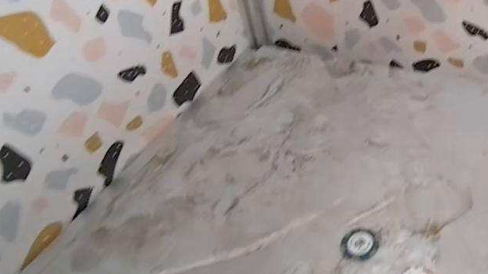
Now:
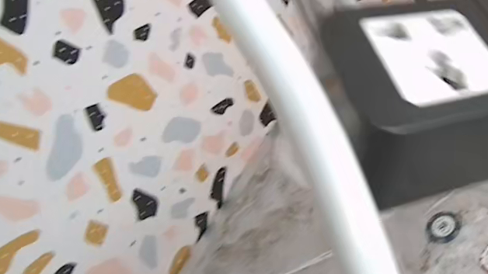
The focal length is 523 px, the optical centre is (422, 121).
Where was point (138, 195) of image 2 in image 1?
[7, 153]
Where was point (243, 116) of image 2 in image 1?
[155, 89]
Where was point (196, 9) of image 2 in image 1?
out of view
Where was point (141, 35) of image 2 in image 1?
out of view
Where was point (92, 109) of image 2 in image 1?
out of view
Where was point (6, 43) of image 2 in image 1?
out of view
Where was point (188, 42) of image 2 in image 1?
out of view
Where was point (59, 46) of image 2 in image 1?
out of view
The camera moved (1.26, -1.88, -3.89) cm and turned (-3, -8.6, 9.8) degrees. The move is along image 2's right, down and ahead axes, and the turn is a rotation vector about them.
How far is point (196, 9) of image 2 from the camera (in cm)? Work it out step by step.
Match in image 1: out of view, so can't triangulate
Depth by eye ~ 71.5 cm
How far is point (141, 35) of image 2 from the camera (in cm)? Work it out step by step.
Match in image 1: out of view, so can't triangulate
Depth by eye ~ 63.9 cm
